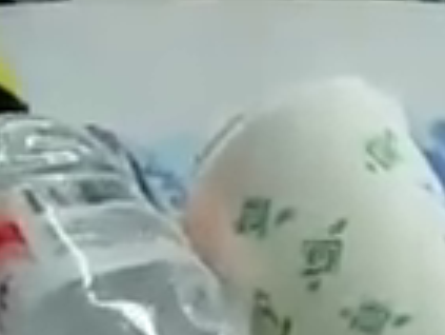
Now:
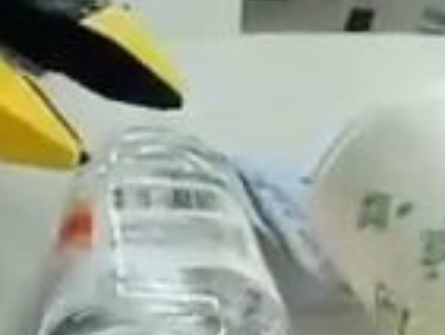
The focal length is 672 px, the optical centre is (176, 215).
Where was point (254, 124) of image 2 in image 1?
[177, 97]
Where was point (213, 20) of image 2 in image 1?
out of view
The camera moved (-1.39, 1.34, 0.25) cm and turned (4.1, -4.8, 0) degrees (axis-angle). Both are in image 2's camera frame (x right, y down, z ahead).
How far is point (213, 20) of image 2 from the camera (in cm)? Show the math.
Match in image 1: out of view, so can't triangulate
Estimated depth ≈ 212.1 cm
